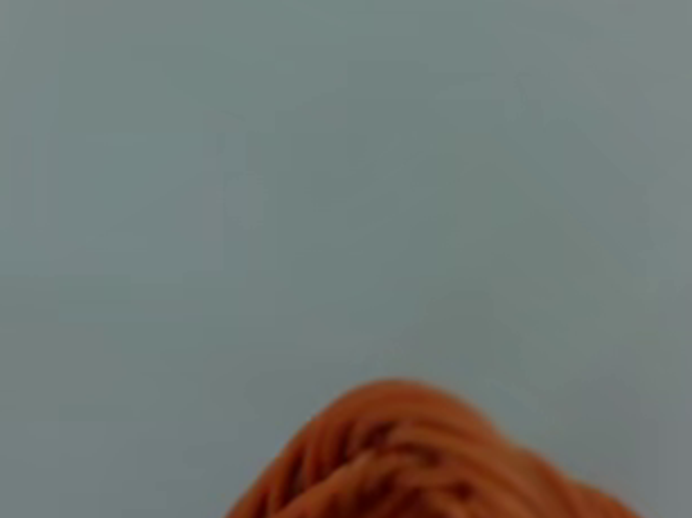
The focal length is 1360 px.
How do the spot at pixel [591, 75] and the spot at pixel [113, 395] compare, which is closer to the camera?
The spot at pixel [591, 75]

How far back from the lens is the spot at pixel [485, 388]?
~42.2 cm

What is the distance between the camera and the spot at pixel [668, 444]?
~44.5 cm

